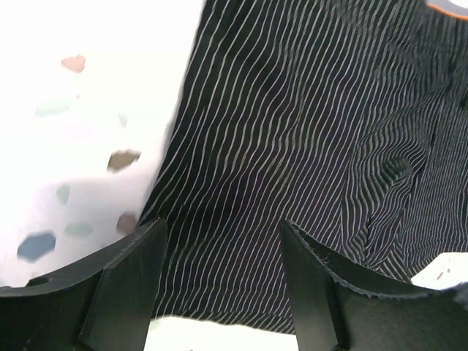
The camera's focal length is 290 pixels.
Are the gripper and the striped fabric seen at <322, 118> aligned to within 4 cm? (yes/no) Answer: no
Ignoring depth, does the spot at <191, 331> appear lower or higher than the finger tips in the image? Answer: lower
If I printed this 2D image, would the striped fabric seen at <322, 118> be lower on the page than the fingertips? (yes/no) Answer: no
